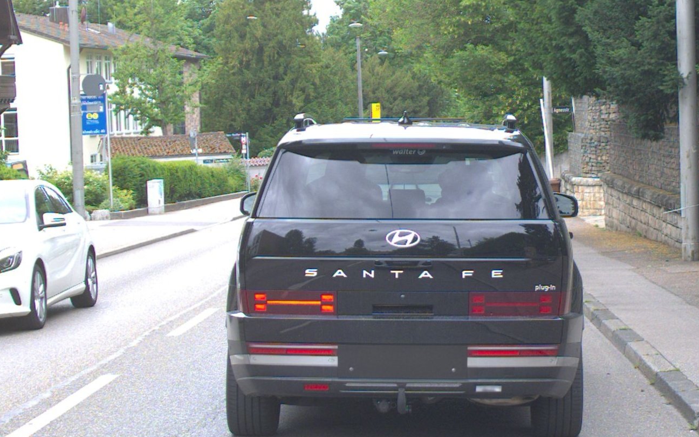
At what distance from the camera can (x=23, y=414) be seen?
36.5ft

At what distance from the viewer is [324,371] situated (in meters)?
8.87

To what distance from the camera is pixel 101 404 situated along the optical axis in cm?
1144

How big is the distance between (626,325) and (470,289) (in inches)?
301

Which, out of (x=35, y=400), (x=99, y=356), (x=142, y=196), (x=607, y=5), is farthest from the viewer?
(x=142, y=196)

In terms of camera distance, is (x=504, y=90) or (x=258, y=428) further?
(x=504, y=90)

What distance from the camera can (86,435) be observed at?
10.3 meters

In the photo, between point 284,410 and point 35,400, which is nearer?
point 284,410

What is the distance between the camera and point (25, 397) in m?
11.9

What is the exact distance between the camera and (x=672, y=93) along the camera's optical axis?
24.8 m

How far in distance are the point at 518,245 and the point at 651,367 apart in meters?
4.73

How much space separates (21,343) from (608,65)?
14.3 metres

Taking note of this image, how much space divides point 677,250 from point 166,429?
17.6m

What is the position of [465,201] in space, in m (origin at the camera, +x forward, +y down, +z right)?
(9.00, -0.08, 0.57)

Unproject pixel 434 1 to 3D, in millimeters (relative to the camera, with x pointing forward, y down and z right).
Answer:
(57875, -6745, 2690)

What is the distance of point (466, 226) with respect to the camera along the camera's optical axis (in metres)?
8.84

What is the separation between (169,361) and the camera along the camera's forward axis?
46.3 feet

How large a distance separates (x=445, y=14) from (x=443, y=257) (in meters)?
52.4

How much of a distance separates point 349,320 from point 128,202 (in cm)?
4657

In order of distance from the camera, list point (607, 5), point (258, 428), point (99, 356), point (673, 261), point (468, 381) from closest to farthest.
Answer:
point (468, 381) → point (258, 428) → point (99, 356) → point (673, 261) → point (607, 5)

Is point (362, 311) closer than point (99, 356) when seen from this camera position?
Yes

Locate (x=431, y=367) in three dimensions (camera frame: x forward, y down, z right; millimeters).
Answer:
(8932, 713, 398)

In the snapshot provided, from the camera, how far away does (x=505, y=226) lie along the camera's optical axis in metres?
8.88
